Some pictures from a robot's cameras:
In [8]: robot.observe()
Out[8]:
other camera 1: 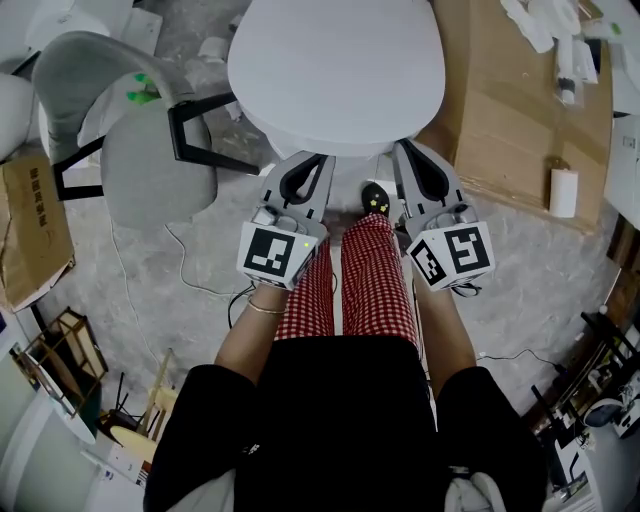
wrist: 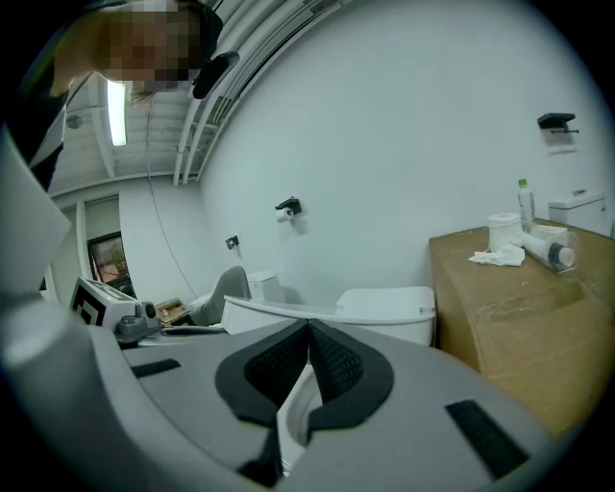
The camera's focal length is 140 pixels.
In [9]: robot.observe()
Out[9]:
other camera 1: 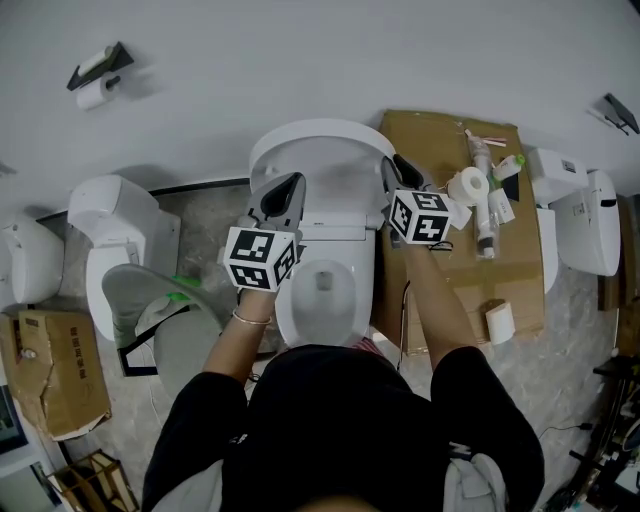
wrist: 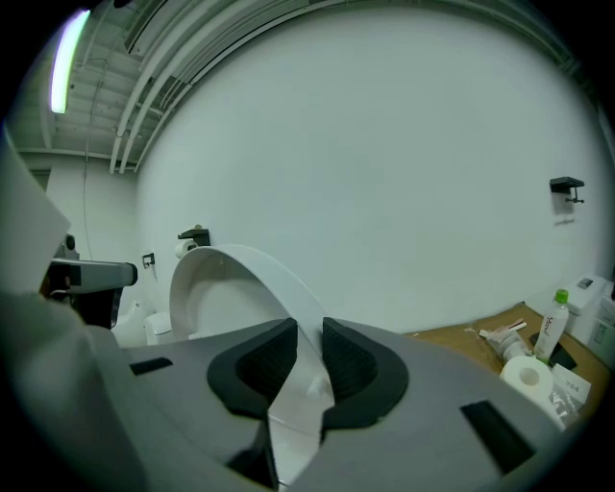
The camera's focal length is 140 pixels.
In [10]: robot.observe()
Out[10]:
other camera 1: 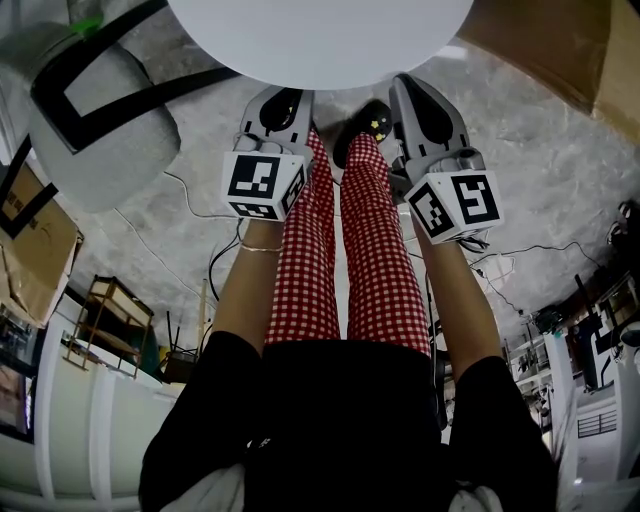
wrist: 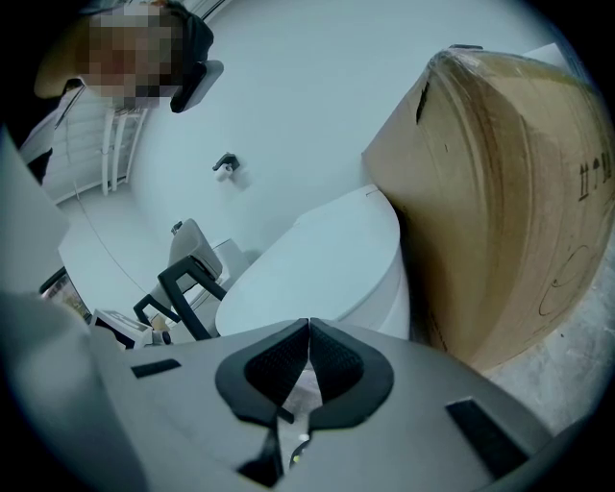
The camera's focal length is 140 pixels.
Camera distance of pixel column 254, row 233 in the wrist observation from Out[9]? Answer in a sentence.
The camera sees pixel column 254, row 233 in the wrist observation from Out[9] at a depth of 51 centimeters.

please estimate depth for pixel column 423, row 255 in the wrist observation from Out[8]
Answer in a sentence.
The scene depth at pixel column 423, row 255 in the wrist observation from Out[8] is 61 centimeters.

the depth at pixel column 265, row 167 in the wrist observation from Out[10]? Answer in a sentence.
Looking through the camera, pixel column 265, row 167 in the wrist observation from Out[10] is about 85 centimeters away.

